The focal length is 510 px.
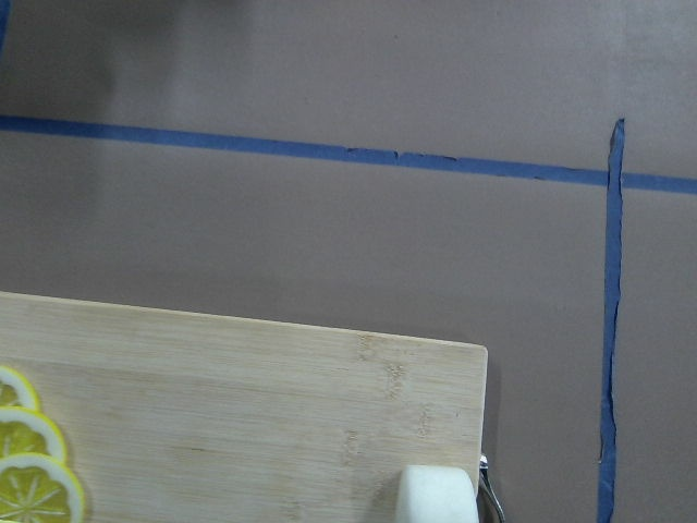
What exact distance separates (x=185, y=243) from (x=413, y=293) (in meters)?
0.141

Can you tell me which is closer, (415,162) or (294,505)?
(294,505)

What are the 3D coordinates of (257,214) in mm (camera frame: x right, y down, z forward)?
(-56, -31, 311)

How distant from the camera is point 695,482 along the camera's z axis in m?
0.288

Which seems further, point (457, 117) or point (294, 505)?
point (457, 117)

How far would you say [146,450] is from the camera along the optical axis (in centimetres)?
27.7

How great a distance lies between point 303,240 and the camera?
0.308 m

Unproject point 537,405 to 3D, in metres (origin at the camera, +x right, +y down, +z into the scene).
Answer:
(0.109, 0.082, 0.294)

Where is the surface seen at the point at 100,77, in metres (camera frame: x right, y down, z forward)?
(-0.158, -0.119, 0.322)

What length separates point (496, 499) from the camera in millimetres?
283

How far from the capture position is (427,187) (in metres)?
0.313

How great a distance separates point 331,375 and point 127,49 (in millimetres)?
244

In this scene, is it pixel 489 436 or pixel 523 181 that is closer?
pixel 489 436

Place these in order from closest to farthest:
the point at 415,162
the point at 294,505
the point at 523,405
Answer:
1. the point at 294,505
2. the point at 523,405
3. the point at 415,162

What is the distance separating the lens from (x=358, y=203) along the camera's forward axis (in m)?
0.312

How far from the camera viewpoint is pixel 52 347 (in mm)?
284

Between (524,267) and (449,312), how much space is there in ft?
0.175

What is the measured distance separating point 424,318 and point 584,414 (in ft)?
0.352

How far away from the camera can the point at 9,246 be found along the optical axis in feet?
1.006

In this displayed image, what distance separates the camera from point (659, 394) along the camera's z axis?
295mm

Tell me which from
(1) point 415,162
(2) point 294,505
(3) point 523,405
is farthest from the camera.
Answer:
(1) point 415,162

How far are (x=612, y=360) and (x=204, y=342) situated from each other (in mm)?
237

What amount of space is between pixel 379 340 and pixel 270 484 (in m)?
0.097
